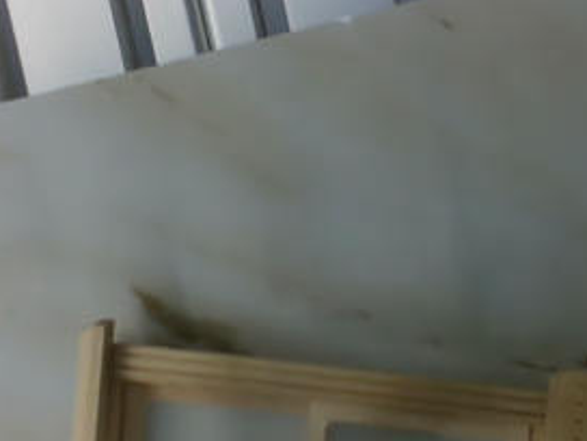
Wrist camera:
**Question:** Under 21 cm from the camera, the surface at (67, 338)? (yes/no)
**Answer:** No

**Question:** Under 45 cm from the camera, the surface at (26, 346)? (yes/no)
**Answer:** Yes

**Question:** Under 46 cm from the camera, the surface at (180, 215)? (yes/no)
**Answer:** Yes

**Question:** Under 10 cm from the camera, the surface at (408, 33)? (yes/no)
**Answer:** No

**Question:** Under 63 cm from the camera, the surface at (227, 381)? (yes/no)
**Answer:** Yes

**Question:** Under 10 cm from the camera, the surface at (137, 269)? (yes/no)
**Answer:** No

